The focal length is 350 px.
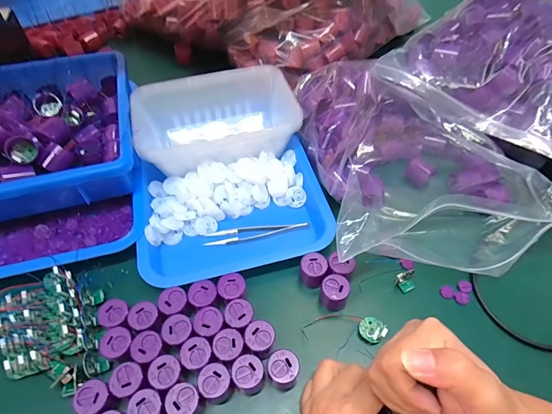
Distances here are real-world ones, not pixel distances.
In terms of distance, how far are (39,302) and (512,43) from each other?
0.634 metres

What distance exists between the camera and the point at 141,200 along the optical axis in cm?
44.0

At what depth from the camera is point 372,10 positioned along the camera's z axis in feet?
1.885

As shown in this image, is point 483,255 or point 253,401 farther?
point 483,255

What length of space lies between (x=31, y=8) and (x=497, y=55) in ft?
2.663

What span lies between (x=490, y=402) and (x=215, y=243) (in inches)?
11.81

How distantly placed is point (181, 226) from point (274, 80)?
0.816 feet

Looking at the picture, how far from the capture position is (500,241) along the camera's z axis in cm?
40.6

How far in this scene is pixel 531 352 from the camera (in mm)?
349

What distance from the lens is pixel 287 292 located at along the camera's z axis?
0.389 m

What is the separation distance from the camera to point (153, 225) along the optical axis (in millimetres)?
410

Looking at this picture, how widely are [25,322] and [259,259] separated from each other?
0.244 metres

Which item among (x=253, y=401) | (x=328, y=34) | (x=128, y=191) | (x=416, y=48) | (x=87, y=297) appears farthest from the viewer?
(x=328, y=34)

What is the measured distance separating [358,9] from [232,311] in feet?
1.663

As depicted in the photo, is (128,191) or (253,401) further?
(128,191)

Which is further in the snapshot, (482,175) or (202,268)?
(482,175)

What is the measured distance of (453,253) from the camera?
40.9cm

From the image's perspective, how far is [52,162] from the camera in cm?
41.0

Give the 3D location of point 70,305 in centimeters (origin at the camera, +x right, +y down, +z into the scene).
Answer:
(-21.3, 10.2, 36.6)

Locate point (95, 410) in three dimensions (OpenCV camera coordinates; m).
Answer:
(-0.154, 0.173, 0.301)

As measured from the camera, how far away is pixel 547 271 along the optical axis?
1.402ft

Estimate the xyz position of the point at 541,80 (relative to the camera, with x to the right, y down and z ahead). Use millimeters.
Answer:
(322, -153, 430)

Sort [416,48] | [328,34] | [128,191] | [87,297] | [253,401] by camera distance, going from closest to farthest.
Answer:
[253,401]
[87,297]
[128,191]
[416,48]
[328,34]
